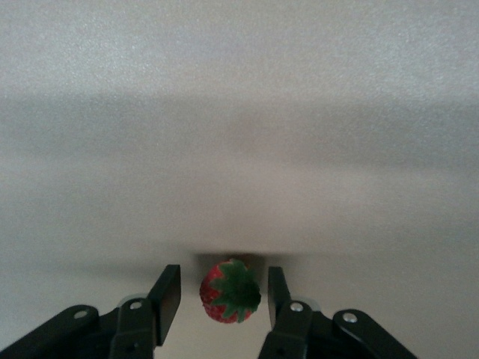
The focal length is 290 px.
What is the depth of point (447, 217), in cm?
14.4
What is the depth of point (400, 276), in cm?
15.6
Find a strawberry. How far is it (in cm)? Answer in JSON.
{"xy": [230, 292], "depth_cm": 14.3}
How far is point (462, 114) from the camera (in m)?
0.130
